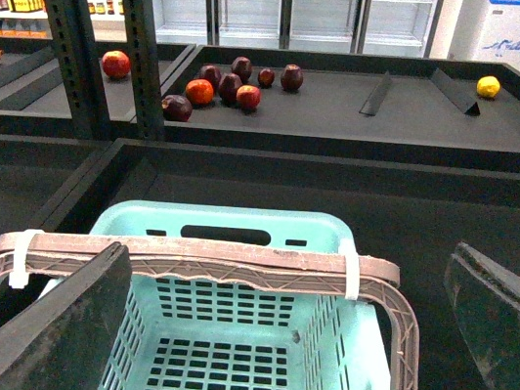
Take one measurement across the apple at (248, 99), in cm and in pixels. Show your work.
Actual span ≈ 7.8 cm
Edges: (248, 85), (248, 110)
Span in the image = 110 - 85 = 25 px
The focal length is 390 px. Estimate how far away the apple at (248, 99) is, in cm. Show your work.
Depth = focal length * actual span / span in the image = 390 * 7.8 / 25 = 121.7 cm
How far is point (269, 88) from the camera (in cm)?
140.5
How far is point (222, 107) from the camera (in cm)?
123.5
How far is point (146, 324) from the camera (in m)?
0.49
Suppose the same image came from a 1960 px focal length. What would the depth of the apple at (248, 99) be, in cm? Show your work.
Depth = focal length * actual span / span in the image = 1960 * 7.8 / 25 = 611.5 cm
